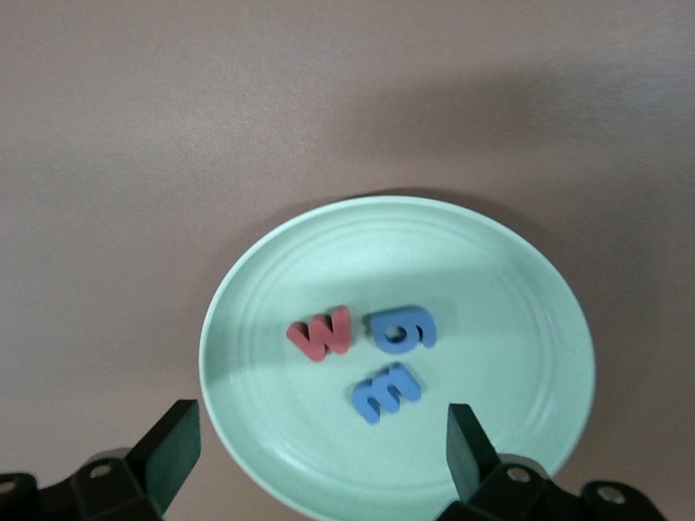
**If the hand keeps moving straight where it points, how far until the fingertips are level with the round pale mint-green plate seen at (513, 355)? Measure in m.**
0.059

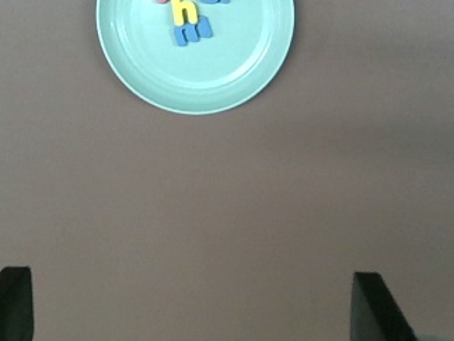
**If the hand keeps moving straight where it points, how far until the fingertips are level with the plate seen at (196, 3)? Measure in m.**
0.410

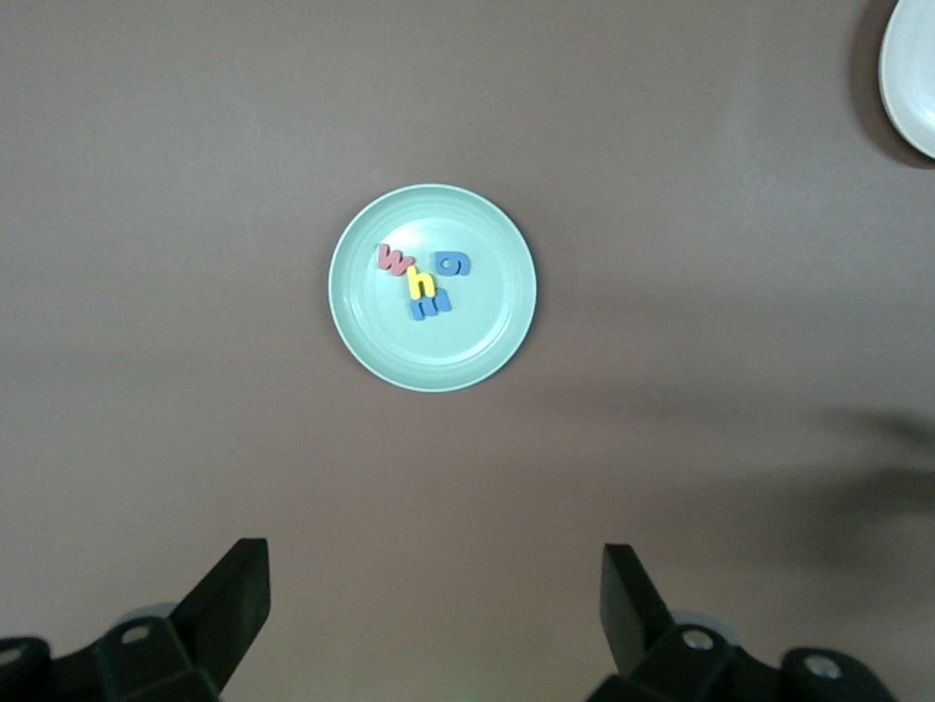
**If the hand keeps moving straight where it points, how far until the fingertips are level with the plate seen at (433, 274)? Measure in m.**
0.406

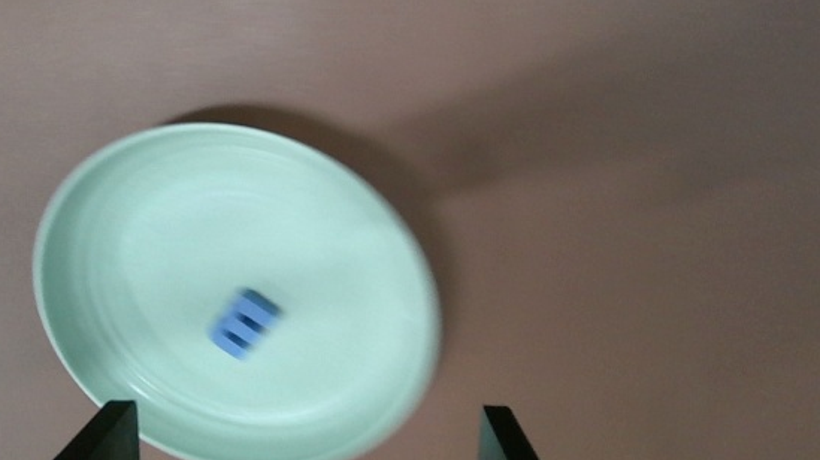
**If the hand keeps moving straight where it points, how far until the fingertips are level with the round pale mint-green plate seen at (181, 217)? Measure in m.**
0.127

